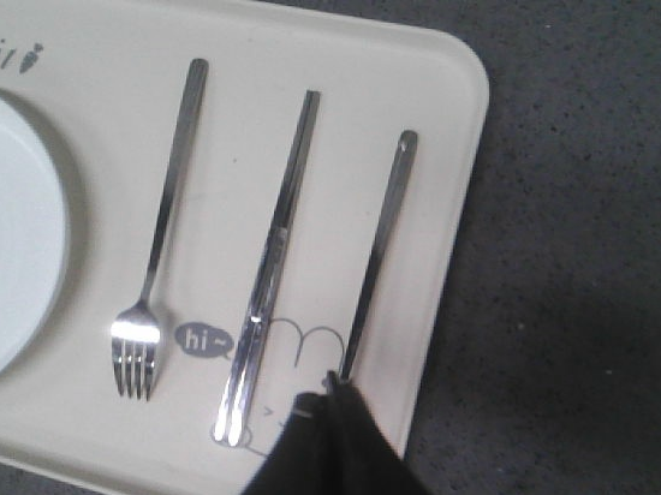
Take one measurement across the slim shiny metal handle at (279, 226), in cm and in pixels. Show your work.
Actual size ≈ 18.8 cm
Endpoints: (225, 442), (313, 91)
Size in pixels = √((313 − 225)² + (442 − 91)²) = 362 px
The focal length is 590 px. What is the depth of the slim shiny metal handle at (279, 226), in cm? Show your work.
Distance = focal length × actual size / size in pixels = 590 × 18.8 / 362 = 30.6 cm
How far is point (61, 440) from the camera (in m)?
0.314
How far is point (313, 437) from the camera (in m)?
0.093
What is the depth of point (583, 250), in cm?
29.1
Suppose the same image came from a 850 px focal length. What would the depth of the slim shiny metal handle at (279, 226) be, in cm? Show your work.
Distance = focal length × actual size / size in pixels = 850 × 18.8 / 362 = 44.1 cm
